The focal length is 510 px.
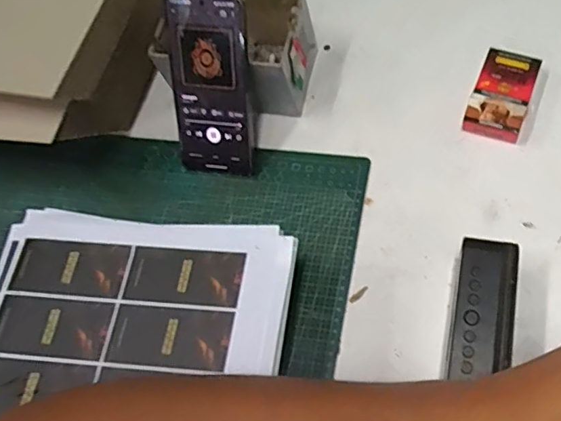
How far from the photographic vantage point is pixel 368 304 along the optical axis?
45.2cm

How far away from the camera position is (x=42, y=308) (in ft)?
1.505

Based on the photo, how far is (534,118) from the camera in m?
0.489

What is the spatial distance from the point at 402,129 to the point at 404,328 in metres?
0.209

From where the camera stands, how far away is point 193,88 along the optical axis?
20.55 inches

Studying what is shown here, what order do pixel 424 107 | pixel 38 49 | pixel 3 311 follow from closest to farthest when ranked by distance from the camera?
1. pixel 3 311
2. pixel 424 107
3. pixel 38 49

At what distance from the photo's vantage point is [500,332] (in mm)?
347

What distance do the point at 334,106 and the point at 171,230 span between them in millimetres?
217

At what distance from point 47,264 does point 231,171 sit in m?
0.182

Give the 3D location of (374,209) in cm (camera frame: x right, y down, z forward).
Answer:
(9.3, -0.1, 49.1)

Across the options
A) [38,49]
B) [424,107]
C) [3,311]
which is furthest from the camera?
[38,49]

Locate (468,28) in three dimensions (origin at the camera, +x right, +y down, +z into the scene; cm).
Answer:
(20.9, -20.2, 54.6)

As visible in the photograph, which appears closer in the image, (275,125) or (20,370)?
(20,370)

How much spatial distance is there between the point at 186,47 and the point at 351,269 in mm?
255

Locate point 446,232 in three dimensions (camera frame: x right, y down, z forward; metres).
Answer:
(0.155, 0.020, 0.457)

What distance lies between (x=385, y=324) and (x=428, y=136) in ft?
0.665

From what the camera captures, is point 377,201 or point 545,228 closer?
point 545,228

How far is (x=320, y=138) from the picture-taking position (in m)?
0.545

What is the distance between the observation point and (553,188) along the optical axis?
17.90 inches

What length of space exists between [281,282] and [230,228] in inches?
2.93

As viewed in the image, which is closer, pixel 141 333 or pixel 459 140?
pixel 141 333

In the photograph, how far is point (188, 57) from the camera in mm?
508

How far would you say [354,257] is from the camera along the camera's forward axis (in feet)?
1.560
